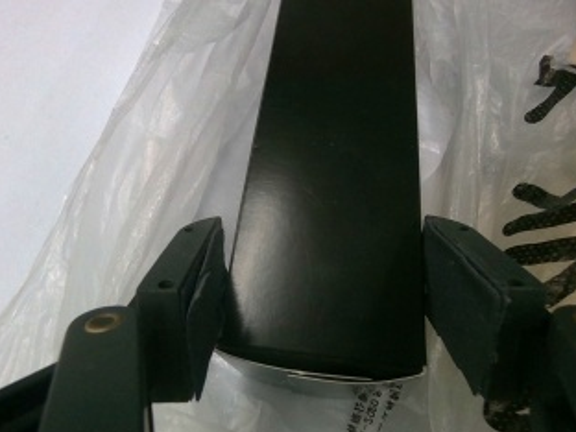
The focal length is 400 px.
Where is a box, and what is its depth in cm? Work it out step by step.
Pixel: (335, 137)
Endpoints: (244, 190), (418, 190)
Apparent span = 418 − 244 = 174 px
Physical span ≈ 4.2 cm
Depth = focal length × physical span / apparent span = 400 × 4.2 / 174 = 9.7 cm
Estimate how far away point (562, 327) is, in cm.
6.2
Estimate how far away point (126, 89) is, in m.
0.21
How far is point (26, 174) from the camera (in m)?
0.19
